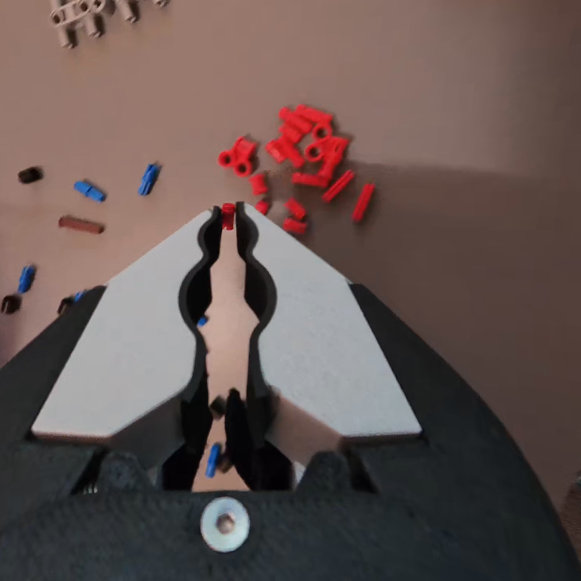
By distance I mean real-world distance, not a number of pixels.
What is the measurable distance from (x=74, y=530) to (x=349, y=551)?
0.034 meters

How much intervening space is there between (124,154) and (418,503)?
0.182m

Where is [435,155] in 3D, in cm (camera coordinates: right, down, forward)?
(5.6, -5.6, 16.4)

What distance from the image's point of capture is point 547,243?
0.168m

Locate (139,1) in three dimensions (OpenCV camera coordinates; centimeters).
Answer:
(-7.0, -13.5, 16.1)

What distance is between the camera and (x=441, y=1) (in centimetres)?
15.1

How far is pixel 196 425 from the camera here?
0.254 ft

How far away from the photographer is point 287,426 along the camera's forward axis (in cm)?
7.2

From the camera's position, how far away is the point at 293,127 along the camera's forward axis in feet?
0.537

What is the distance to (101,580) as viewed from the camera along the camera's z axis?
4.5 cm

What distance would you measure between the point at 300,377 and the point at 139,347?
0.105 feet

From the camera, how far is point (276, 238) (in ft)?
0.370

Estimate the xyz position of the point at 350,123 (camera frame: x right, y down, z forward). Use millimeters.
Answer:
(23, -71, 165)

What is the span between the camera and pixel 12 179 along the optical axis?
0.620 feet

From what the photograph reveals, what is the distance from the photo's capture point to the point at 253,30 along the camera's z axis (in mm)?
160
